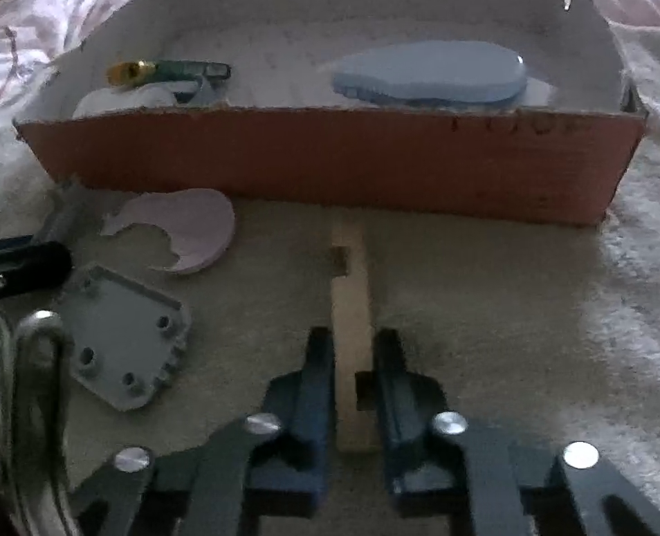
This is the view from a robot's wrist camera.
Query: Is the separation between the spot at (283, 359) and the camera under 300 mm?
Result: Yep
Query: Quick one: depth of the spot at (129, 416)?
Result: The camera depth at the spot at (129, 416) is 128 mm.
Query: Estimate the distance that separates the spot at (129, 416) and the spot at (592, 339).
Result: A string stretched from the spot at (129, 416) to the spot at (592, 339) would measure 156 mm.
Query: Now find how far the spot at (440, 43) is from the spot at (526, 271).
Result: Between the spot at (526, 271) and the spot at (440, 43), the distance is 100 mm.
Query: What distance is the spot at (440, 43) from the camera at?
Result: In this image, the depth of the spot at (440, 43) is roughly 154 mm.
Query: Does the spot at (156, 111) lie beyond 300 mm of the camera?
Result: Nope
